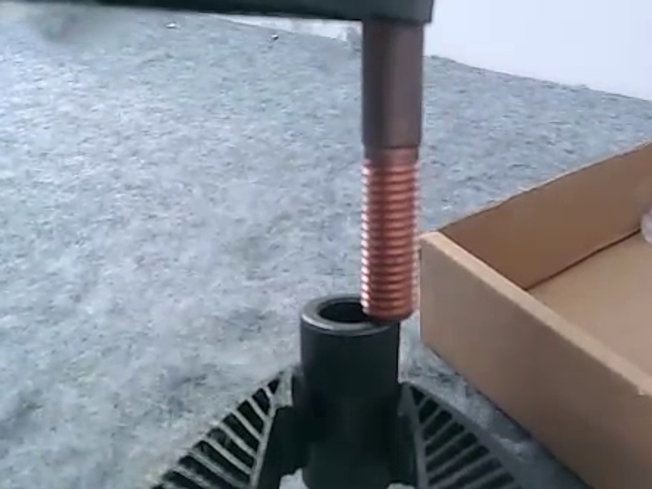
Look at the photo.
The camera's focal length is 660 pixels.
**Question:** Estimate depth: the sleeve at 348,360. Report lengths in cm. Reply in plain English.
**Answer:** The z-distance from the camera to the sleeve at 348,360 is 10.8 cm.

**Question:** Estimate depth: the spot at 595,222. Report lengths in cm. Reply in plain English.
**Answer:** The z-distance from the camera to the spot at 595,222 is 23.0 cm.

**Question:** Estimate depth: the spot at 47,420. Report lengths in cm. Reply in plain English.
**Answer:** The z-distance from the camera to the spot at 47,420 is 18.2 cm.

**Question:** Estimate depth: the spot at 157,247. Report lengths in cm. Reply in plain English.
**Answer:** The z-distance from the camera to the spot at 157,247 is 25.6 cm.

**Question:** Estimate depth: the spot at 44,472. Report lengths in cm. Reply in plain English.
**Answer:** The z-distance from the camera to the spot at 44,472 is 16.8 cm.

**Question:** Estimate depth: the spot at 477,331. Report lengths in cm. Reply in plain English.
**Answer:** The z-distance from the camera to the spot at 477,331 is 16.7 cm.

